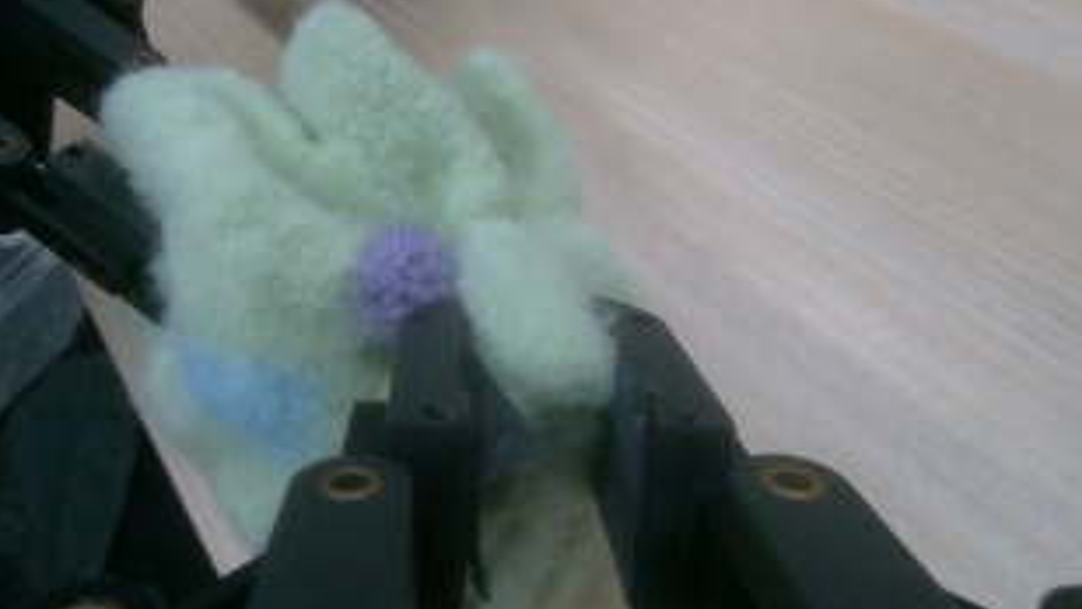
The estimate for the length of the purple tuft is 13 millimetres.
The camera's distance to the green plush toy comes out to 105 millimetres.
